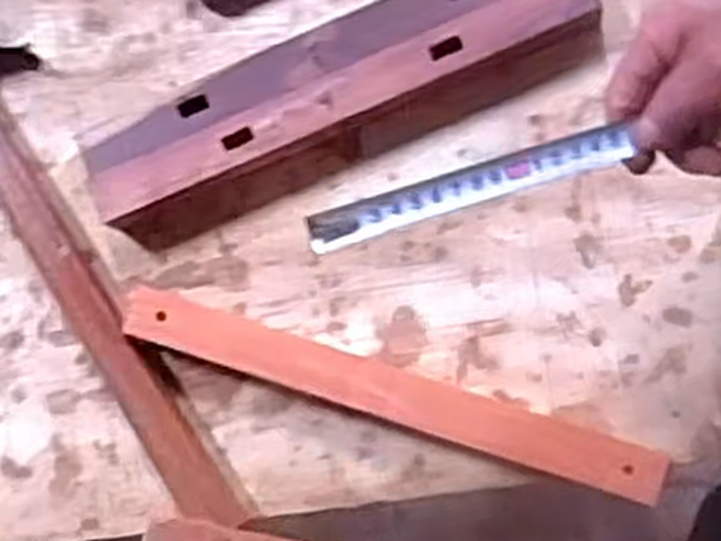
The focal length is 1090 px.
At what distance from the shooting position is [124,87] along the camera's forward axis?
71.1 cm

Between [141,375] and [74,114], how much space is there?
176 mm

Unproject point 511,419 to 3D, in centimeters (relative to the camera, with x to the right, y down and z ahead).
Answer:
(8.6, 8.5, 61.4)

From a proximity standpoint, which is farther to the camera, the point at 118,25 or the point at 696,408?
the point at 118,25

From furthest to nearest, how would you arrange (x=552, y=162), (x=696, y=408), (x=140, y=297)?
(x=140, y=297), (x=696, y=408), (x=552, y=162)

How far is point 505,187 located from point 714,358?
0.209m

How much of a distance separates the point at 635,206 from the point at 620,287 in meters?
0.049

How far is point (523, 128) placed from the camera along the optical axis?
0.662 meters

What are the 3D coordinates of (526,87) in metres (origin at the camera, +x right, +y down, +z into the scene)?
(0.103, -0.113, 0.668)

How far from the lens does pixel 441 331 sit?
2.154 feet

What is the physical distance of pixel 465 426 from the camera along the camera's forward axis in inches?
24.28

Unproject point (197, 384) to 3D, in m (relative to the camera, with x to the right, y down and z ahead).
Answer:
(-0.098, 0.070, 0.678)

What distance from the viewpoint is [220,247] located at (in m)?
0.686

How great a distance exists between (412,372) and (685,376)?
163 mm

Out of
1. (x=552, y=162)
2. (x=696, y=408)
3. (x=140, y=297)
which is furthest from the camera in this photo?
(x=140, y=297)

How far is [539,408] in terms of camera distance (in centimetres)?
63.7

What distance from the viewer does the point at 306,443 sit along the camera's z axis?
2.170 ft

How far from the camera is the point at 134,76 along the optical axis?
2.333 feet

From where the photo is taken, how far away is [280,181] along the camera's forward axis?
0.685 meters

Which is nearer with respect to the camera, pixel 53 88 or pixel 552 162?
pixel 552 162

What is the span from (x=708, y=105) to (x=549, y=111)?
19.2 cm

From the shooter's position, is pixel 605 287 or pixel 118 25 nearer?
pixel 605 287

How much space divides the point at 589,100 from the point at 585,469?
0.223m
